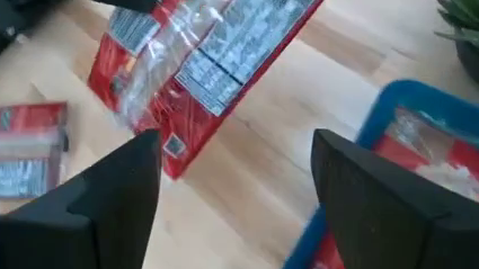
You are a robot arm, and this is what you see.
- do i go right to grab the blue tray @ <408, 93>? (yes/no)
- yes
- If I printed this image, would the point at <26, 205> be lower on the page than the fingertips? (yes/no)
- yes
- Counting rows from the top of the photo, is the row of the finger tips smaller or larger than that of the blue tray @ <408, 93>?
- larger
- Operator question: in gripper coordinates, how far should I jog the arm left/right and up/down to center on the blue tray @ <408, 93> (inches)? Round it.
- right: 6 in and down: 2 in
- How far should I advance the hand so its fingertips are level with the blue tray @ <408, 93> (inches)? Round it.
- 6 in
